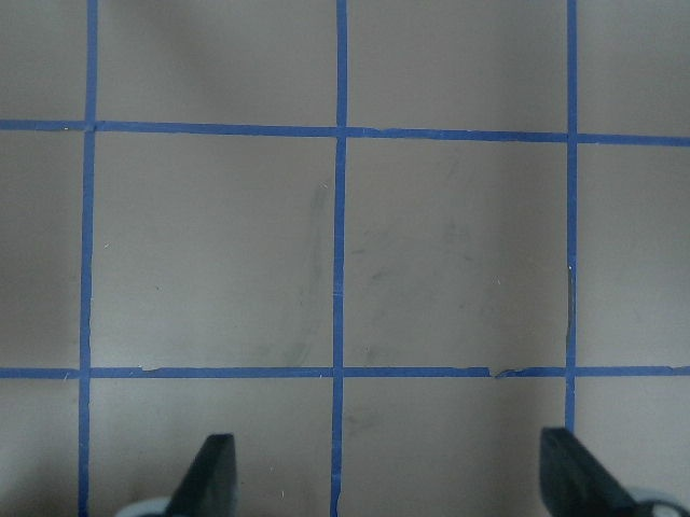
depth of the spot at pixel (417, 464) 19.8in
Tell me the distance from the camera to the spot at pixel (311, 446). 19.5in
how far between the spot at pixel (110, 249) and the spot at pixel (311, 446) 10.9in
Compute the depth of the spot at pixel (110, 249) in camera coordinates. 19.0in
